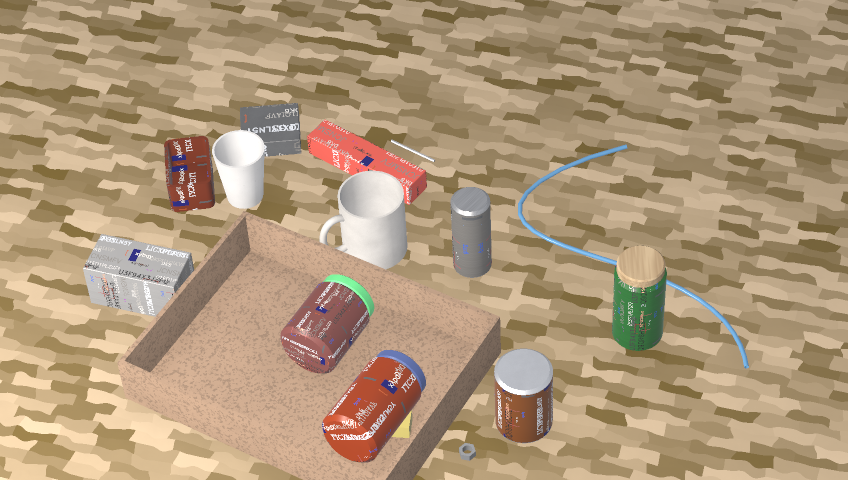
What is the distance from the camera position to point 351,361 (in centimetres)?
286.5

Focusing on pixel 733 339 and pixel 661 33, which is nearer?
pixel 733 339

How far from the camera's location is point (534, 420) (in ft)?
8.959

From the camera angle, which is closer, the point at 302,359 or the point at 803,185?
the point at 302,359

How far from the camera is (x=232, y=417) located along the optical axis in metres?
2.728

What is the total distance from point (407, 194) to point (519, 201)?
6.23 inches

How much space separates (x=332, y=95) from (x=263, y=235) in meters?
0.332

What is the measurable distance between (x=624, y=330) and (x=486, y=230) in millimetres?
231

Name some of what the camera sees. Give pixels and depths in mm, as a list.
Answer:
- jar (327,324): 2805 mm
- cup (241,167): 2982 mm

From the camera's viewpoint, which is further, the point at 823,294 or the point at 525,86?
the point at 525,86

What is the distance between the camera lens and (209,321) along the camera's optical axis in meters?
2.921

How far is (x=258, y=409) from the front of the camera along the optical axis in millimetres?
2819

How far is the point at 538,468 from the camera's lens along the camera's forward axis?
2742mm

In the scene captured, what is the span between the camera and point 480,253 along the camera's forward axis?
291.8 cm

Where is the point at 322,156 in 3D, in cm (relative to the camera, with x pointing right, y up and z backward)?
(-14.6, 12.0, -311.0)

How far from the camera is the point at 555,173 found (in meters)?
3.075

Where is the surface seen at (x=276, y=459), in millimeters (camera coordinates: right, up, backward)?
(-188, -279, -2745)

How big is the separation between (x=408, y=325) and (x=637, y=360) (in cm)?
31.1
